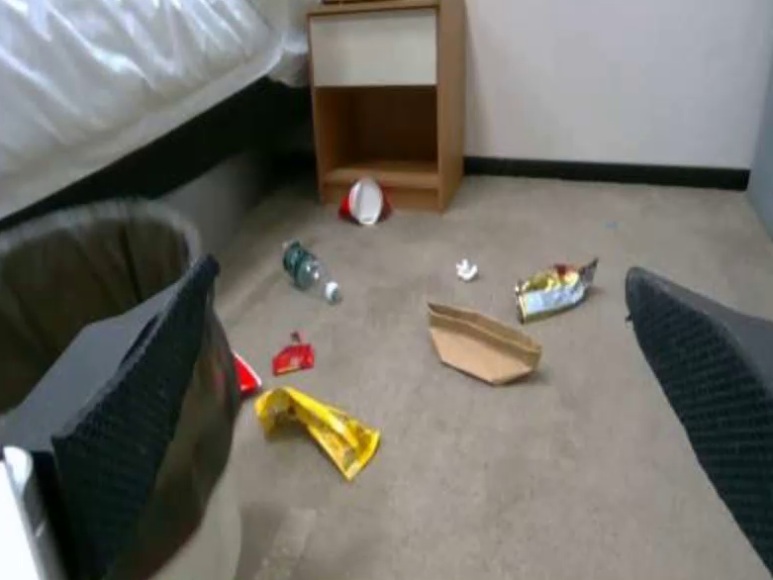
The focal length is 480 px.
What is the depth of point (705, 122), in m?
1.322
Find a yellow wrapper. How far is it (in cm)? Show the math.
Pixel: (350, 442)
Edges: (259, 397), (369, 459)
Span in pixels = sqrt((369 - 259)**2 + (459 - 397)**2) = 126 px
Actual span ~ 17.7 cm
Depth = focal length * actual span / span in pixels = 480 * 17.7 / 126 = 67.4 cm
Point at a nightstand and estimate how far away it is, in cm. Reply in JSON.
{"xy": [386, 59], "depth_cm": 123.3}
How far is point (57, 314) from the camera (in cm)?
47.2
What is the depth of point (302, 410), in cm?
68.3
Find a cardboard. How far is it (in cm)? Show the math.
Pixel: (485, 348)
Edges: (430, 324), (533, 370)
Span in pixels = sqrt((533 - 430)**2 + (370 - 324)**2) = 113 px
Actual span ~ 18.9 cm
Depth = focal length * actual span / span in pixels = 480 * 18.9 / 113 = 80.3 cm
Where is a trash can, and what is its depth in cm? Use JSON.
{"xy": [4, 348], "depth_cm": 43.7}
